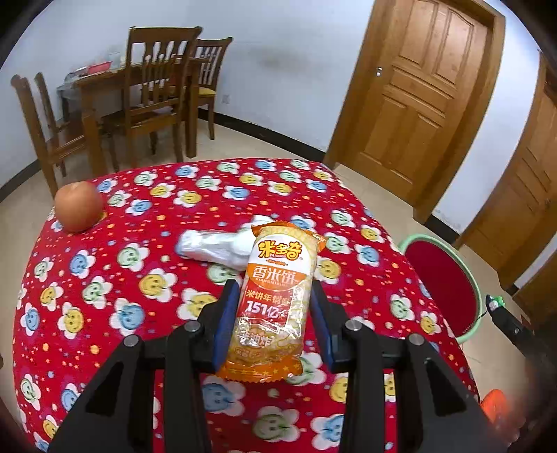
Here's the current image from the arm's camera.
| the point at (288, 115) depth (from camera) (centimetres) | 158.7 |
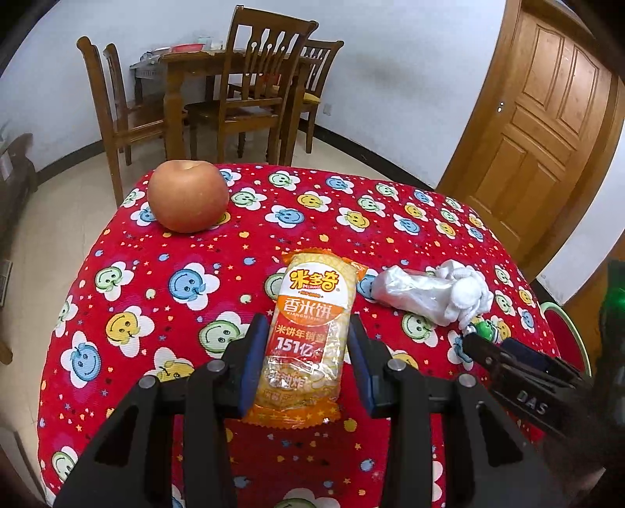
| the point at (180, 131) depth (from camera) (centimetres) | 80.8 |
